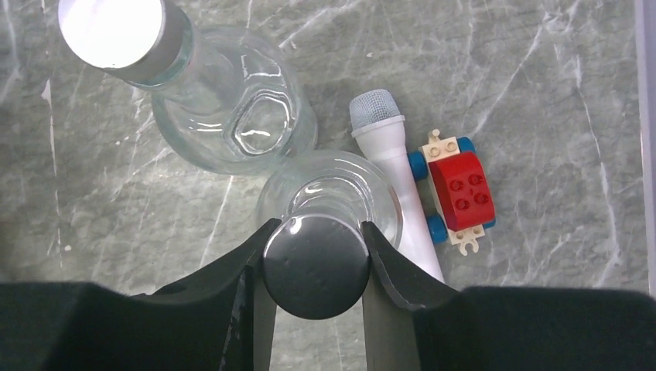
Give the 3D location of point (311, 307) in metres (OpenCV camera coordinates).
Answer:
(-0.007, 0.039, 0.105)

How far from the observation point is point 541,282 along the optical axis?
0.335 metres

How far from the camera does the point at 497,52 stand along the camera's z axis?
33.5cm

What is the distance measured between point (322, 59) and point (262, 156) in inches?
7.23

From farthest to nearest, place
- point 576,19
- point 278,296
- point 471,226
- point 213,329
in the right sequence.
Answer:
point 576,19 → point 471,226 → point 278,296 → point 213,329

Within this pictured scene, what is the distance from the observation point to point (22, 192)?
13.67 inches

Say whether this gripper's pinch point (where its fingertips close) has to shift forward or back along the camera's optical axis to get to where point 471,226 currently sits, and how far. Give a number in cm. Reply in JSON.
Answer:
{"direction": "forward", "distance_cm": 13.4}

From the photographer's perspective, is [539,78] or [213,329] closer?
[213,329]

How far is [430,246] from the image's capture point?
0.309m

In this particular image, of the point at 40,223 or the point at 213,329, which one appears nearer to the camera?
the point at 213,329

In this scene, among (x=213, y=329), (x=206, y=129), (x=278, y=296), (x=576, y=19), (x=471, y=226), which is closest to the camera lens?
(x=213, y=329)

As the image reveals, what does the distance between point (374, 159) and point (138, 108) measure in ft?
0.814

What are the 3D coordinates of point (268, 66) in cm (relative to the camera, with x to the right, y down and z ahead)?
(-3.5, -6.2, 17.7)

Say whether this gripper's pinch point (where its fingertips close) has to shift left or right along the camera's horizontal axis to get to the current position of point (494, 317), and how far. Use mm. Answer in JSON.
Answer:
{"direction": "right", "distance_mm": 21}

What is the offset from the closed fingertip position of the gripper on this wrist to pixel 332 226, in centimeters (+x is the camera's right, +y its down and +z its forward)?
(0.5, -0.5, -4.4)

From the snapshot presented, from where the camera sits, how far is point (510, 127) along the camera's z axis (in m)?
0.335

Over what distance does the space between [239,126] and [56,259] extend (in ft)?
1.014

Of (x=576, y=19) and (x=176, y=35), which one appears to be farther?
(x=576, y=19)

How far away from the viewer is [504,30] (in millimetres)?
334

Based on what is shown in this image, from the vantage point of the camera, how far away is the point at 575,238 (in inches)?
13.17

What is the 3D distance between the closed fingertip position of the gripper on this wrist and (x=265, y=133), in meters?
0.070

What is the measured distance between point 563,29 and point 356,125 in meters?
0.236

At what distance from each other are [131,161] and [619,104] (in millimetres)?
499

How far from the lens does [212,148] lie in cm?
18.9

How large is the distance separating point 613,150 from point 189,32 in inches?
15.62

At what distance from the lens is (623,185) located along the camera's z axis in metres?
0.334

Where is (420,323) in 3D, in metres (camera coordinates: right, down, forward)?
(0.012, 0.020, 0.047)
